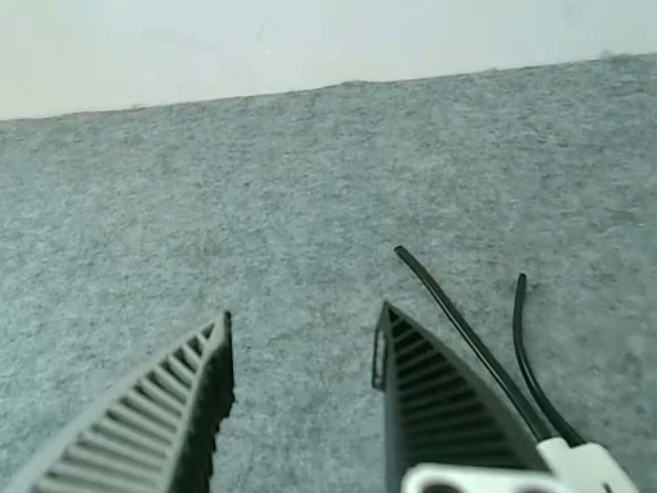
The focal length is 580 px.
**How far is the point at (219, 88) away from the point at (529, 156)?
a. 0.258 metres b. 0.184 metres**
a

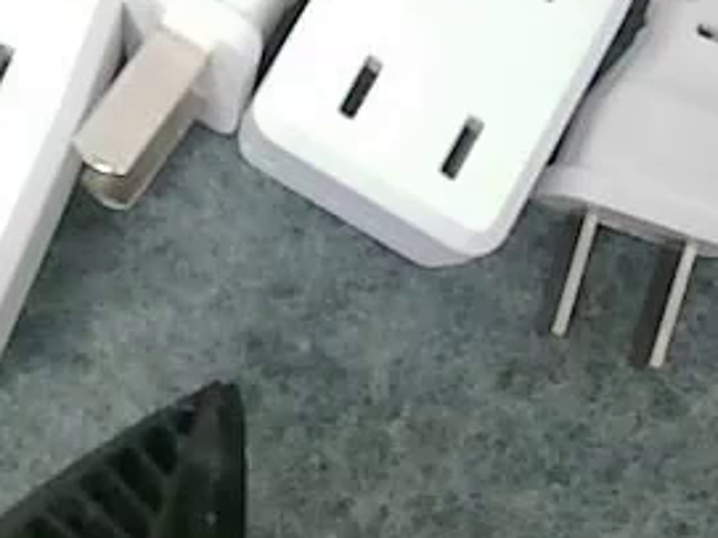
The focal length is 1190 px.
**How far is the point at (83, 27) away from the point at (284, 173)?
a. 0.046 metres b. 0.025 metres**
b

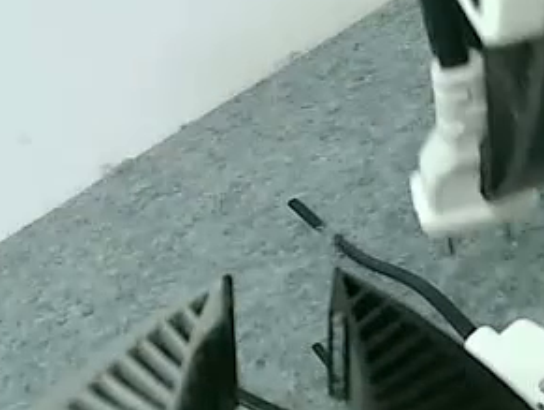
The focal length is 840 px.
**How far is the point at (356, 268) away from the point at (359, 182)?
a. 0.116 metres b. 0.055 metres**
b

